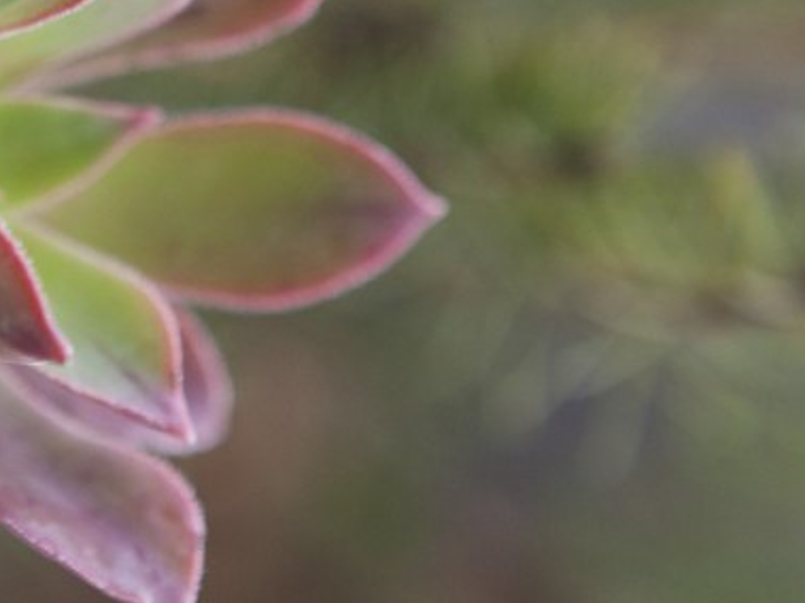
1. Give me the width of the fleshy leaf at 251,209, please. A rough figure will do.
Around 2 cm across.
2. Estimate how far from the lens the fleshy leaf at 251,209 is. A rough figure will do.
Looks like 21 cm.
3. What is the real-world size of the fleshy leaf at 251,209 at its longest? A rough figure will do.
I'd put the fleshy leaf at 251,209 at 4 cm.
